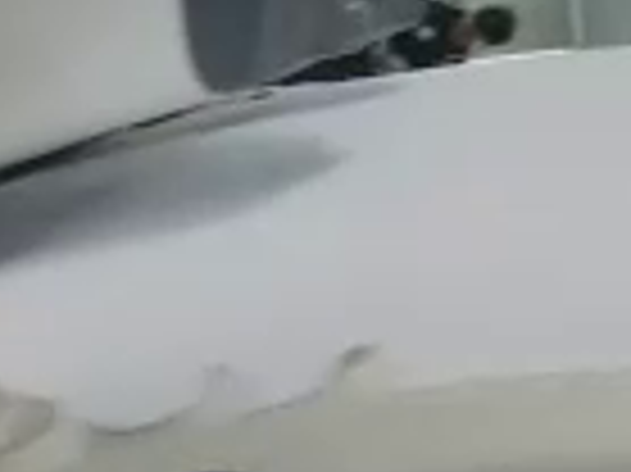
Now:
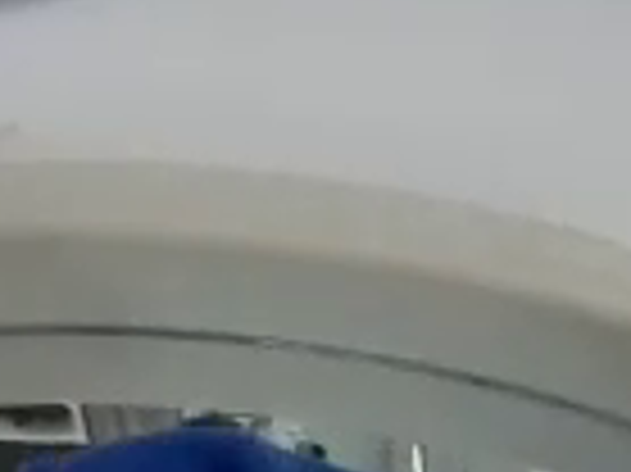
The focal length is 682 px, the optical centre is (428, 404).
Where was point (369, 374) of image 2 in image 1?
out of view
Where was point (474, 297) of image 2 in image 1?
out of view
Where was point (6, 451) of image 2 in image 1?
out of view
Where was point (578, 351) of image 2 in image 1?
out of view
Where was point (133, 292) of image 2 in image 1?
out of view
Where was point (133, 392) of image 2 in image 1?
out of view
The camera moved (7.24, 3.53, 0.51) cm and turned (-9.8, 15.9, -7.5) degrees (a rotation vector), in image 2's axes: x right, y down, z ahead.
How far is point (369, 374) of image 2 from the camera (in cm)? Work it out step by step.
Same point in image 1: out of view, so can't triangulate
Estimated depth ~ 20.6 cm
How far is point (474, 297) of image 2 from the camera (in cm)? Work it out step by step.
Same point in image 1: out of view, so can't triangulate
Estimated depth ~ 18.7 cm
